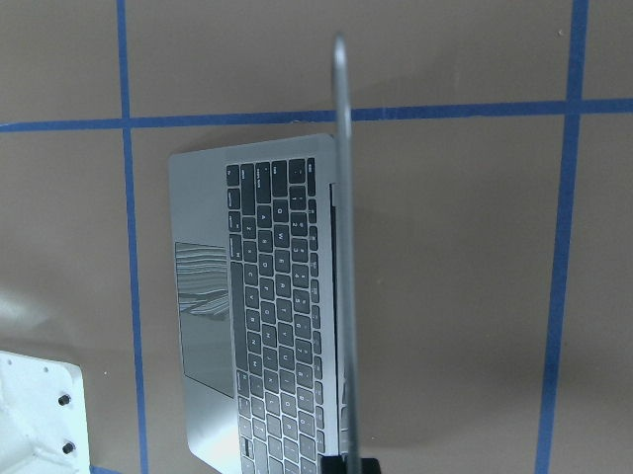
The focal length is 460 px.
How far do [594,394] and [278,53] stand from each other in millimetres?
374

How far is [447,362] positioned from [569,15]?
0.904ft

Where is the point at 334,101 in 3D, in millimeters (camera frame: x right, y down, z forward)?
(15, -115, 382)

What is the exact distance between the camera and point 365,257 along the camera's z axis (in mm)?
391

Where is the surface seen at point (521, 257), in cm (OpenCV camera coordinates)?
(15.7, 1.4, 35.1)

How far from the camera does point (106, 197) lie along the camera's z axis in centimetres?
48.3

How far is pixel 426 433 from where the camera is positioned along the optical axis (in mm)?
393

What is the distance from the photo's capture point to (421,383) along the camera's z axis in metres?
0.389

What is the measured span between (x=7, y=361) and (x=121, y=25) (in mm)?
414

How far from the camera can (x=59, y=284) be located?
1.711 feet

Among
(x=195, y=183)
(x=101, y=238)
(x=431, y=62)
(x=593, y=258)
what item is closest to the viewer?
(x=593, y=258)

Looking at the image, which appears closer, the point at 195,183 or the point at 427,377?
the point at 427,377

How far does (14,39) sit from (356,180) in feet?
1.367

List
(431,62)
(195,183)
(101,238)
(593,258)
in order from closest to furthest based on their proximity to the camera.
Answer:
1. (593,258)
2. (431,62)
3. (195,183)
4. (101,238)

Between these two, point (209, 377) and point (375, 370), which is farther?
point (209, 377)

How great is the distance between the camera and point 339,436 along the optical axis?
0.307 m

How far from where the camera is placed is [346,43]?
0.377 metres

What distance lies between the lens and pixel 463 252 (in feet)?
1.197

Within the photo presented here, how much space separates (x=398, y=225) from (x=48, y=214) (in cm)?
39.1

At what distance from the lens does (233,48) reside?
412 mm

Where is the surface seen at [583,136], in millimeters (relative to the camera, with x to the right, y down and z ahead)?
(190, -73, 327)

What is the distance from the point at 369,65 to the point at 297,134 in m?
0.083

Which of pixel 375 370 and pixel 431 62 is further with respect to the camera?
pixel 375 370
